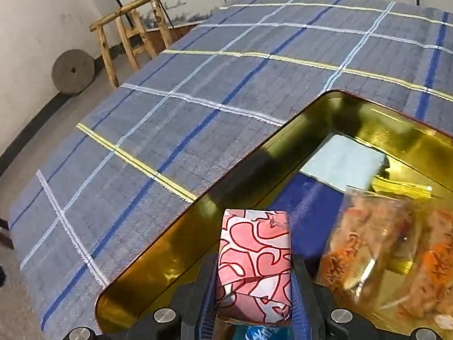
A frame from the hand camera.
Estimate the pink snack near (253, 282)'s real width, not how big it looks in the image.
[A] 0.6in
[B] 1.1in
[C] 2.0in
B
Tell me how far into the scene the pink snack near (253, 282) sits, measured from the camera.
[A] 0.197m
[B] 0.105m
B
